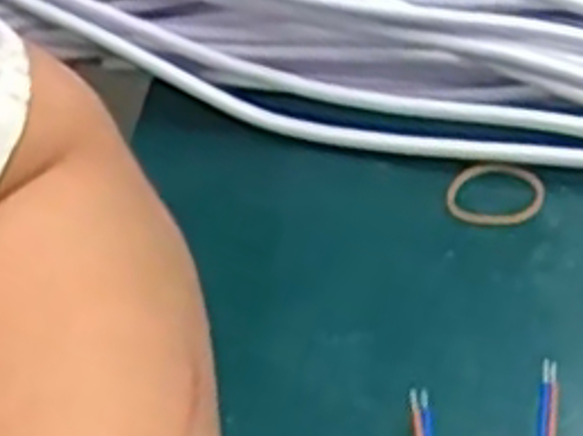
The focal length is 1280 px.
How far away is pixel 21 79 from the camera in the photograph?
294mm

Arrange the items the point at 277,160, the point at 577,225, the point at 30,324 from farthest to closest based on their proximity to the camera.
the point at 277,160 → the point at 577,225 → the point at 30,324

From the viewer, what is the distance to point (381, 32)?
17.54 inches

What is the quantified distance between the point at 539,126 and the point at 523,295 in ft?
0.245

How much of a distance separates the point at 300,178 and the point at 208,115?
0.152 ft

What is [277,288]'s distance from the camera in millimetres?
396

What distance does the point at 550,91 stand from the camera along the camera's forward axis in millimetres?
430

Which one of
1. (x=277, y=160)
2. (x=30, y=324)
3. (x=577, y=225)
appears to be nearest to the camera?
(x=30, y=324)

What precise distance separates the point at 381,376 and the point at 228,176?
0.120m

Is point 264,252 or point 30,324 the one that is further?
point 264,252

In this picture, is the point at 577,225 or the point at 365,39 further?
the point at 365,39

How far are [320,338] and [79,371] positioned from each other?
0.389ft

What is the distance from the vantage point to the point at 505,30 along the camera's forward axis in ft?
1.429

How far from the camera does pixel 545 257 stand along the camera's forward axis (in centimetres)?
39.4

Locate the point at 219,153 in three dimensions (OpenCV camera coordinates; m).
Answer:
(-0.025, -0.023, 0.461)

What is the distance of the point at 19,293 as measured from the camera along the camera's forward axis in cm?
27.9

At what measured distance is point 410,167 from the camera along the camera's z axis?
0.438m

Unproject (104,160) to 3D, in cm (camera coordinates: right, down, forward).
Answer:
(-4.4, -1.4, 31.0)

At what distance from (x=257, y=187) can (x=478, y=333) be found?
0.356 ft

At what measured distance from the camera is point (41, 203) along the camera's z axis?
29.4cm

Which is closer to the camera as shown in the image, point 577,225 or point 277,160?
point 577,225

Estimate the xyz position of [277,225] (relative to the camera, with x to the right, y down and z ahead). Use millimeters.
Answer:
(-4, 3, 422)

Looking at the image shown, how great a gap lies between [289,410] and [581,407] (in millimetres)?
80
